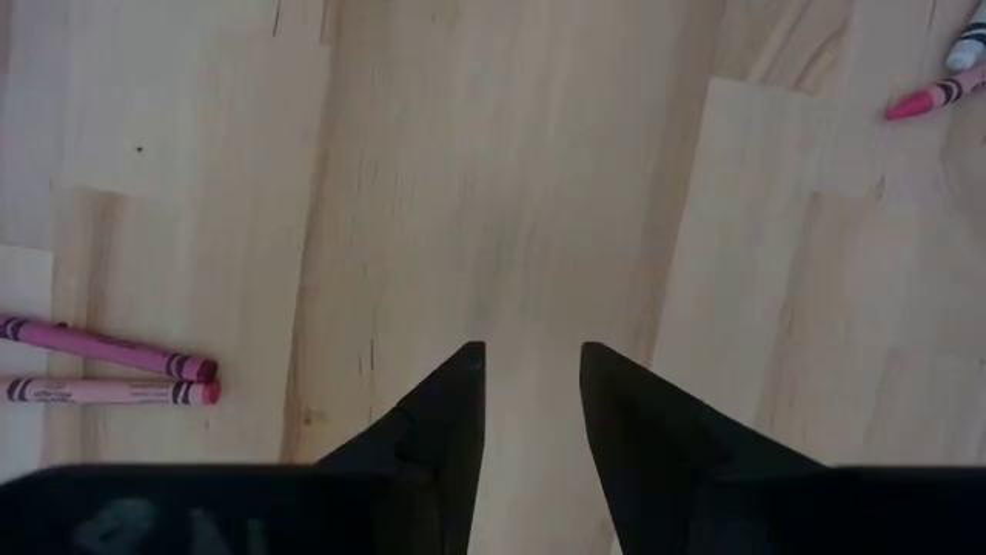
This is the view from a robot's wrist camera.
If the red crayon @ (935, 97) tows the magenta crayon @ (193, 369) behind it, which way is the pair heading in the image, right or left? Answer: right
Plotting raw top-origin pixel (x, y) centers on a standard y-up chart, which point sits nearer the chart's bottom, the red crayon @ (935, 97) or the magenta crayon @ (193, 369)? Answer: the red crayon
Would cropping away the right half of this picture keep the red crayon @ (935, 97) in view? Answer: no
